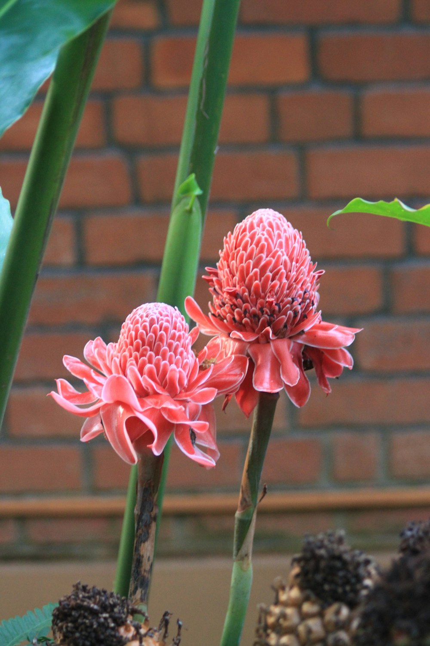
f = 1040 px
Compute the depth of the pink petal at (x=327, y=336) in camera coordinates.
Depth: 83.7 cm.
Do you know how wide the pink petal at (x=327, y=336) is?
Close to 2.1 cm.
Find the distance between the pink petal at (x=327, y=336) and the dried seed head at (x=333, y=569).
That's roughly 19.9 cm.
real length of the pink torch ginger flower at (x=272, y=311)?
That's around 15.7 cm.
